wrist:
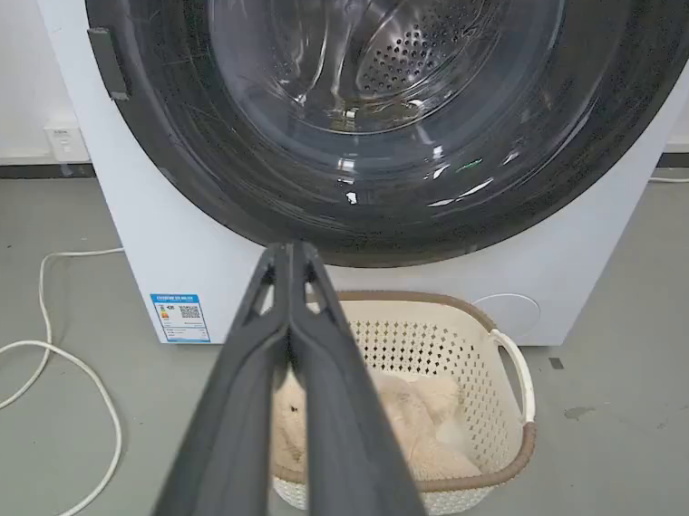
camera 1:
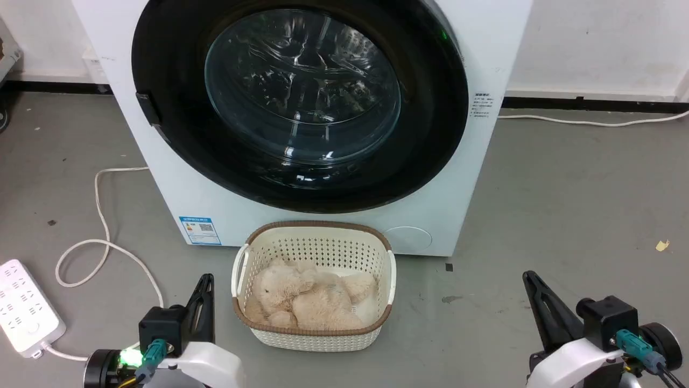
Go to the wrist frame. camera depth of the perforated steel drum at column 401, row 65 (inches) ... 17.5
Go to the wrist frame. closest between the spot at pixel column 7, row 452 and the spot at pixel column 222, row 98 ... spot at pixel column 222, row 98
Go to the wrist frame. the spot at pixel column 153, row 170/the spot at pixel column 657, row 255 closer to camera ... spot at pixel column 153, row 170
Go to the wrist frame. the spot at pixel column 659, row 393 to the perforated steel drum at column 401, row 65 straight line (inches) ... 23.3
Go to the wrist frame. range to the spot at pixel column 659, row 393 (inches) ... 26.3
